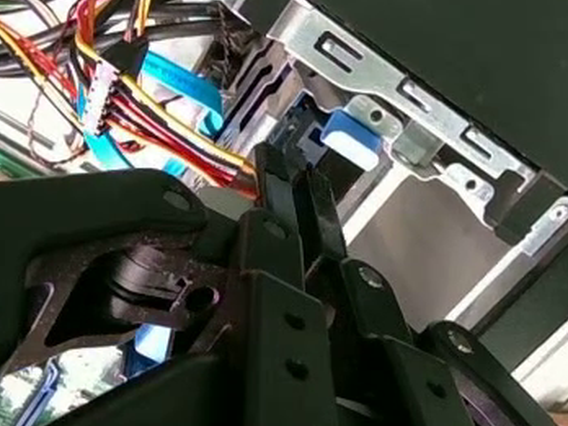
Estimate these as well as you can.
For the surface at (x=408, y=374) versus the surface at (x=423, y=110), closer to the camera is the surface at (x=408, y=374).
Comparing the surface at (x=103, y=185) with the surface at (x=547, y=244), the object at greater depth is the surface at (x=547, y=244).
From the viewpoint of this photo, the surface at (x=531, y=141) is 6.8 inches away.
The surface at (x=330, y=146) is at a depth of 7.1 inches.
The depth of the surface at (x=61, y=283) is 3.7 inches.
